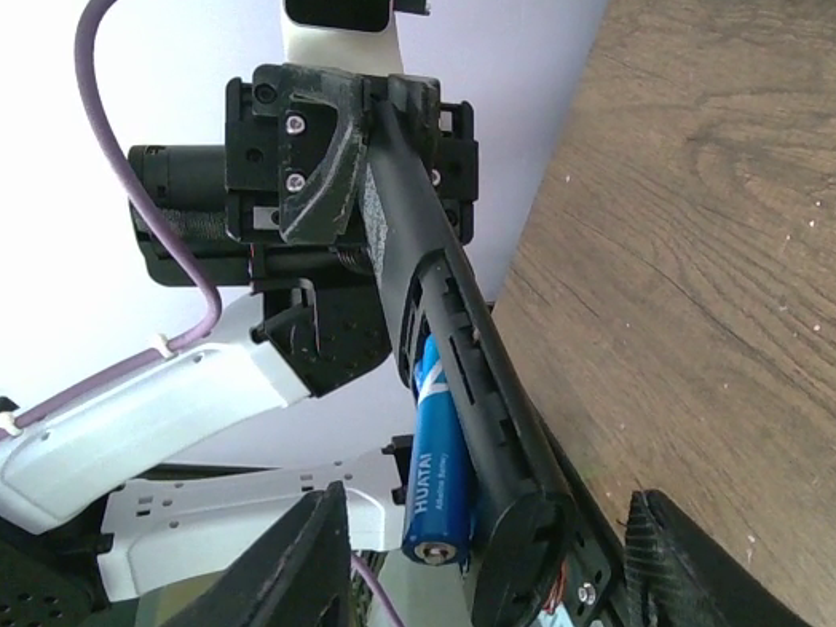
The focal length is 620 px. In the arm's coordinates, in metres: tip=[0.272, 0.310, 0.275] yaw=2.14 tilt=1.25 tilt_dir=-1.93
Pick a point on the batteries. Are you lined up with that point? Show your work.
Batteries: at (441, 461)
Where the gripper would land, going straight down: right of the image
Error right in the image ≈ -0.006 m
Error up in the image ≈ 0.010 m
Image right, in the arm's axes = (cos(yaw), sin(yaw)) = (cos(2.14), sin(2.14)) = (-0.539, 0.842)
Image up, in the arm's axes = (-sin(yaw), cos(yaw)) = (-0.842, -0.539)
Move = error right × image right + error up × image up = -0.006 × (-0.539, 0.842) + 0.010 × (-0.842, -0.539) = (-0.005, -0.010) m
Target = tip + move = (0.272, 0.310) + (-0.005, -0.010) = (0.267, 0.300) m
Distance to move = √((-0.005)² + (-0.010)²) = 0.011 m
Lined up (within 0.02 m)? 0.011 < 0.02, so yes
